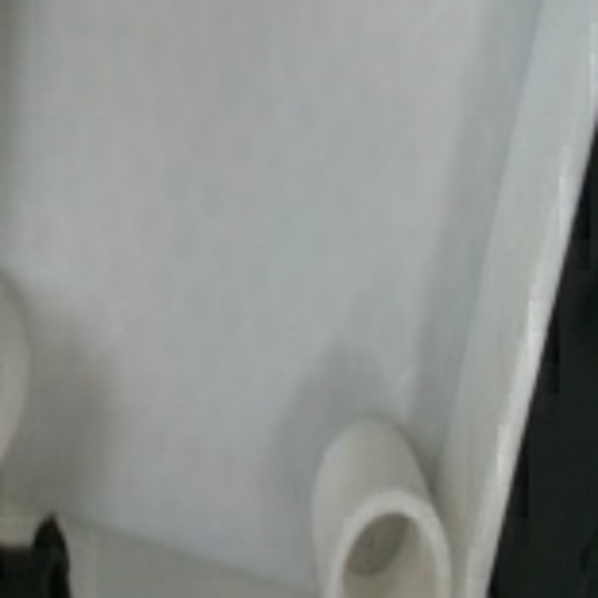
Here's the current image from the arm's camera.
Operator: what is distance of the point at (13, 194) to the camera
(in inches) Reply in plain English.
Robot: The point at (13, 194) has a depth from the camera of 6.7 inches.
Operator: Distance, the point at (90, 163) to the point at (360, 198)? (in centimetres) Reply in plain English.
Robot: From the point at (90, 163) to the point at (360, 198) it is 7.8 centimetres.
